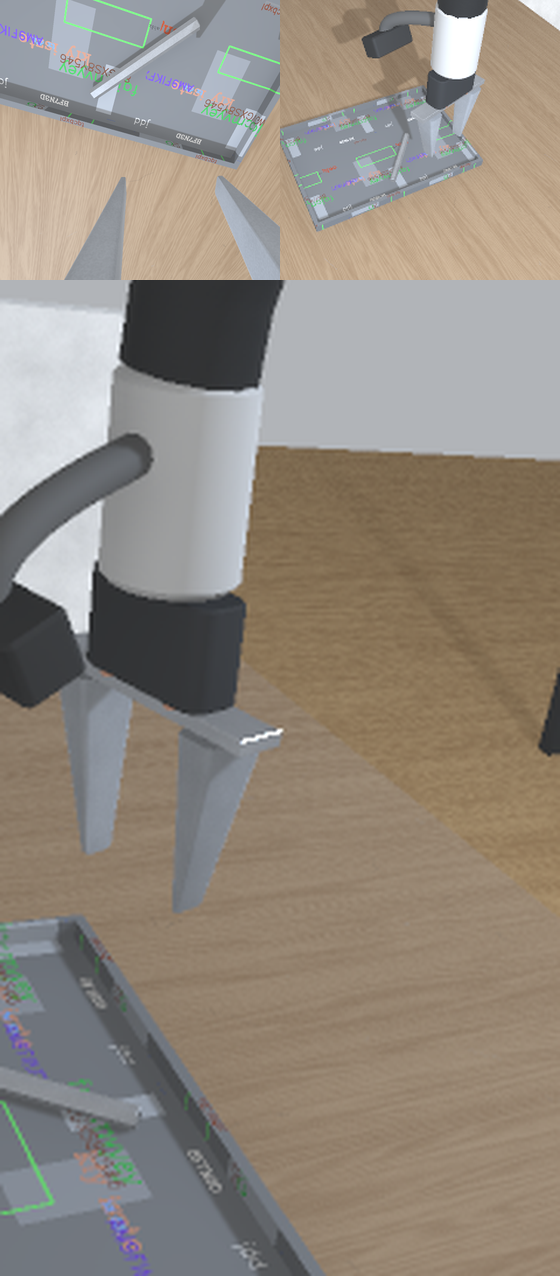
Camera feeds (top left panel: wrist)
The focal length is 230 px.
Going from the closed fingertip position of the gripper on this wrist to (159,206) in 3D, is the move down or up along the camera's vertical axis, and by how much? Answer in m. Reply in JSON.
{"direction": "down", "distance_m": 0.040}

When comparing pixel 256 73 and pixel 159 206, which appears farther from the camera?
pixel 159 206

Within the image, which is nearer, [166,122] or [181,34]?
[181,34]

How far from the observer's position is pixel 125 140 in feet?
0.622

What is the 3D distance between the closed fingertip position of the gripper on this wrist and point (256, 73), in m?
0.102

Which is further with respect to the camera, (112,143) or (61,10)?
(112,143)

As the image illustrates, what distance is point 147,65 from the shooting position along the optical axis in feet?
0.522

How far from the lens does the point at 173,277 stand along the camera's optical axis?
271 millimetres

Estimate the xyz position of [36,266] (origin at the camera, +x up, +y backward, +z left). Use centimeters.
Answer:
(-14.9, -26.7, 12.1)

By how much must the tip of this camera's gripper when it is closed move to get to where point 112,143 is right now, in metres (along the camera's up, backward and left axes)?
(0.022, -0.066, 0.040)

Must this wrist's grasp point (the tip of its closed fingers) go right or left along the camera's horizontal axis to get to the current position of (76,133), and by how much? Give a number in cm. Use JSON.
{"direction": "left", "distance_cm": 6.9}

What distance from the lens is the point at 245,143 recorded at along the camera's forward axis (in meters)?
0.176

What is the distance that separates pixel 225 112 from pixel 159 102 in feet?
0.169

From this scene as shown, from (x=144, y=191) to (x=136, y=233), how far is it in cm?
5.6

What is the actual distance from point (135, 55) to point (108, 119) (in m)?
0.052

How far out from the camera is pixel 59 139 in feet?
0.624

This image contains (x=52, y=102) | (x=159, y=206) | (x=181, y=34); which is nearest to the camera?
(x=181, y=34)

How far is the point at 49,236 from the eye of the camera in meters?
0.243

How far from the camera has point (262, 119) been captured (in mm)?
167

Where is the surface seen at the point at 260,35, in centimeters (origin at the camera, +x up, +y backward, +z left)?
(6.9, -14.9, -7.9)

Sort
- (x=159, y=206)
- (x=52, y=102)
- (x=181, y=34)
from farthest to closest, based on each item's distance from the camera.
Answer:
(x=159, y=206), (x=52, y=102), (x=181, y=34)

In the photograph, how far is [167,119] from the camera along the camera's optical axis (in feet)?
0.581

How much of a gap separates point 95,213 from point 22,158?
0.086 m

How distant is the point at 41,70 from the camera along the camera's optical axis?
162mm

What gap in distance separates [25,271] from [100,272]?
0.267 m

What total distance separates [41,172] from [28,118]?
0.052 metres

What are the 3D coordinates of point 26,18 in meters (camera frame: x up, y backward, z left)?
(0.079, -0.147, 0.073)
